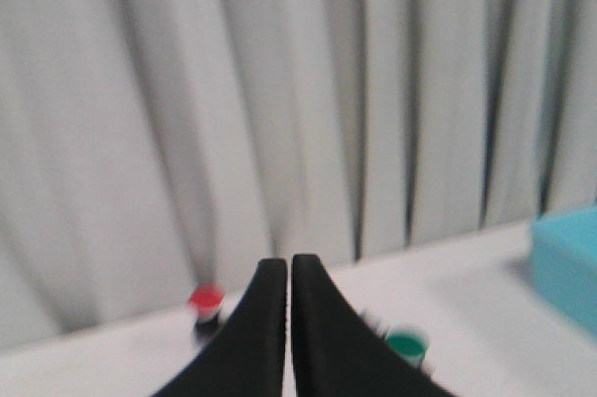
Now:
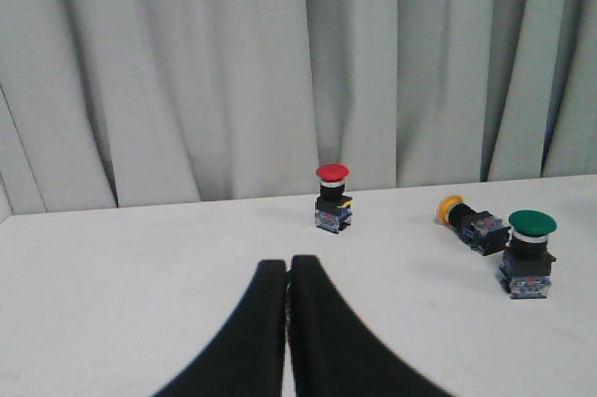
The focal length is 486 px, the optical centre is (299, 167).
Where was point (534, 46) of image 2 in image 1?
[383, 138]
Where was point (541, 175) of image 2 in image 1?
[408, 245]
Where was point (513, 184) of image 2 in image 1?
[384, 261]
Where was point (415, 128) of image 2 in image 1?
[286, 224]
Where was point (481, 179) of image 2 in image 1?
[355, 258]
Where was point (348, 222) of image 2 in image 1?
hidden
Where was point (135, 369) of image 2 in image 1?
out of view
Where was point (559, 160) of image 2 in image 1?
[421, 230]
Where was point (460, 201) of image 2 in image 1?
hidden
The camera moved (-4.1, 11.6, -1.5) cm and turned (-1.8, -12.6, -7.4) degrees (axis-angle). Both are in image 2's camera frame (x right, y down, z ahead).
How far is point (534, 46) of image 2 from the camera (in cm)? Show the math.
Match in image 1: (383, 138)
Lens distortion: small
With the camera's turn undone = (383, 138) rotated by (1.8, 12.6, 7.4) degrees = (504, 139)
Disparity in y = 139 − 46 = 93 px
Pixels from centre = 139 − 167 = -28 px
Depth = (focal length × move down − pixels from centre × move ahead) ÷ disparity = (486 × 11.6 − (-28) × (-1.5)) ÷ 93 = (5637.6 − 42) ÷ 93 = 5595.6 ÷ 93 = 60.2 cm
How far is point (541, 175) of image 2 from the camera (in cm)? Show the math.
Match in image 1: (408, 245)
Lens distortion: small
With the camera's turn undone = (408, 245) rotated by (1.8, 12.6, 7.4) degrees = (516, 256)
Disparity in y = 256 − 175 = 81 px
Pixels from centre = 256 − 167 = 89 px
Depth = (focal length × move down − pixels from centre × move ahead) ÷ disparity = (486 × 11.6 − 89 × (-1.5)) ÷ 81 = (5637.6 − (-133.5)) ÷ 81 = 5771.1 ÷ 81 = 71.2 cm
